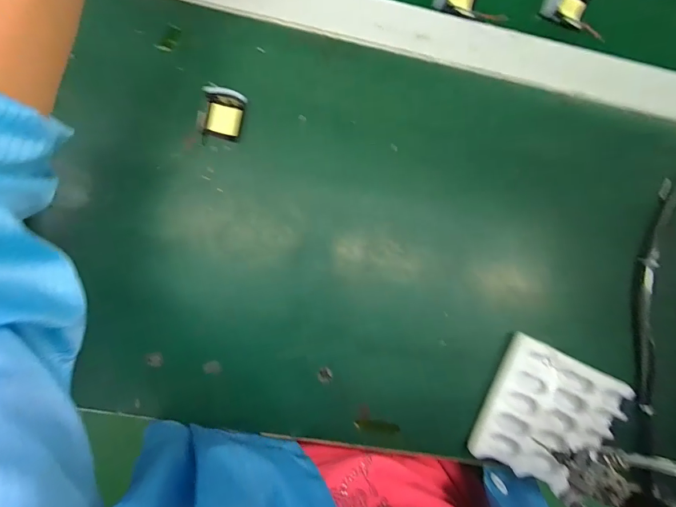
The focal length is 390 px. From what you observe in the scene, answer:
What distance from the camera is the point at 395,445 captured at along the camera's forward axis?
38.4cm

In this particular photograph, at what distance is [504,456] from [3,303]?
1.392 ft

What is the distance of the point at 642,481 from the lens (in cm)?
29.5

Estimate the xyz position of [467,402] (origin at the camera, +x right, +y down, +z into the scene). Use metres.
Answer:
(0.130, 0.151, 0.390)

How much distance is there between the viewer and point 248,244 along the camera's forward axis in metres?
0.384

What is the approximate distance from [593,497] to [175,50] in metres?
0.503

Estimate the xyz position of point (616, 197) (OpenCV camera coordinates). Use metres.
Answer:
(0.303, -0.061, 0.426)

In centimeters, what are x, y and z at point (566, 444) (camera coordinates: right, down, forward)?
(23.1, 19.4, 39.3)

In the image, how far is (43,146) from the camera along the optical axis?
229 mm

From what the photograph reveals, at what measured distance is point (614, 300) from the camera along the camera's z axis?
426 millimetres

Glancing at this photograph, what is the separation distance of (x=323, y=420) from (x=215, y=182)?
25.6cm

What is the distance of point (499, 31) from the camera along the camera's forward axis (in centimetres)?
40.6

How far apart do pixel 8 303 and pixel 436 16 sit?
422mm

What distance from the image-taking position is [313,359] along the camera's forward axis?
389mm

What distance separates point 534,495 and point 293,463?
0.246 metres

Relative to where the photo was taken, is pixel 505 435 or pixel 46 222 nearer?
pixel 46 222

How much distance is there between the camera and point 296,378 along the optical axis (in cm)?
38.6

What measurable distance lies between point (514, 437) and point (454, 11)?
1.414 feet

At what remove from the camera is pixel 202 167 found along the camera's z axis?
0.367 meters

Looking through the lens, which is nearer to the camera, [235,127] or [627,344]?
[235,127]

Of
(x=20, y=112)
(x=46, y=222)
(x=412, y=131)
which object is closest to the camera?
(x=20, y=112)

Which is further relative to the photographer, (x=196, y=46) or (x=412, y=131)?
(x=412, y=131)

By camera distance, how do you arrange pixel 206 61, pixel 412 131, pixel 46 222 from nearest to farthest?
pixel 46 222 < pixel 206 61 < pixel 412 131
